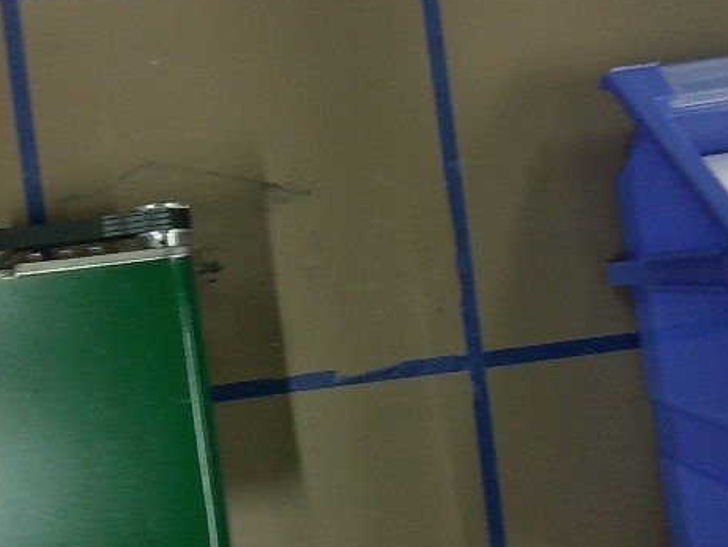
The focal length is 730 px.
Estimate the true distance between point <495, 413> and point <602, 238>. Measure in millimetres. 123 millimetres.
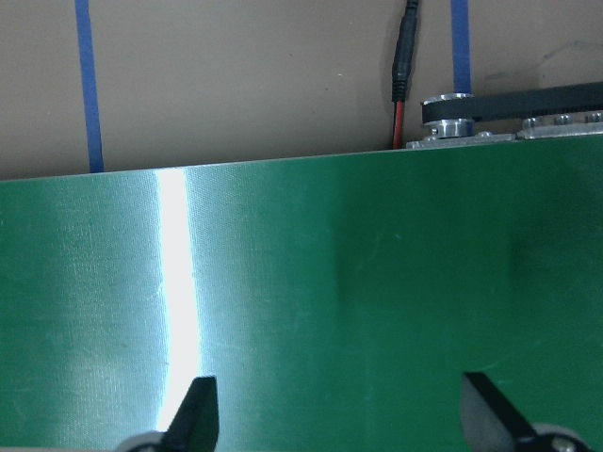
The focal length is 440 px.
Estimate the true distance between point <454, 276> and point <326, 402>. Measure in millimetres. 91 millimetres.
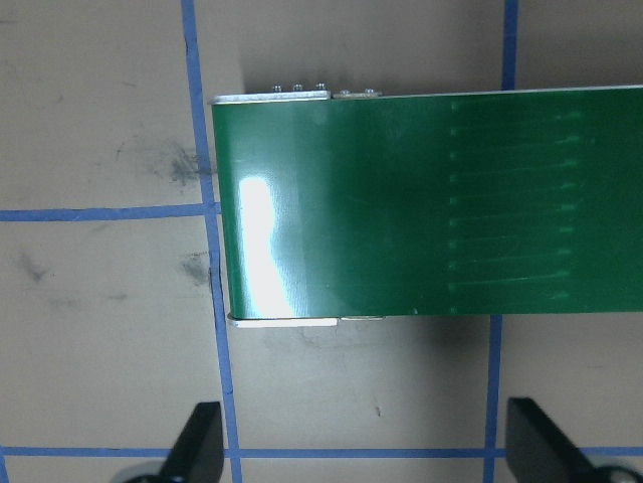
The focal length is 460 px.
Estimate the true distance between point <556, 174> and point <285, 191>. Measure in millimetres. 182 millimetres.
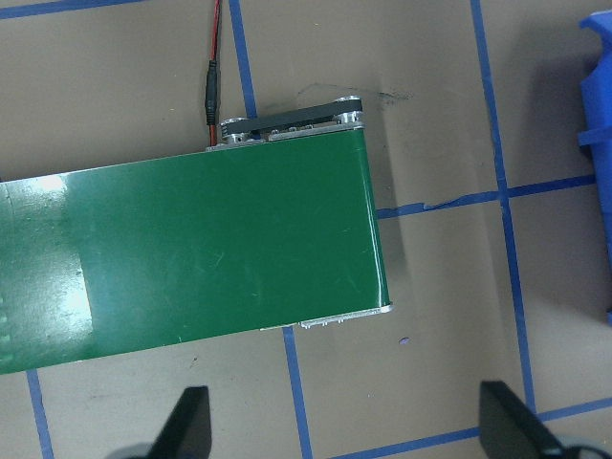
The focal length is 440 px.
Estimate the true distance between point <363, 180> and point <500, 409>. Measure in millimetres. 259 millimetres.
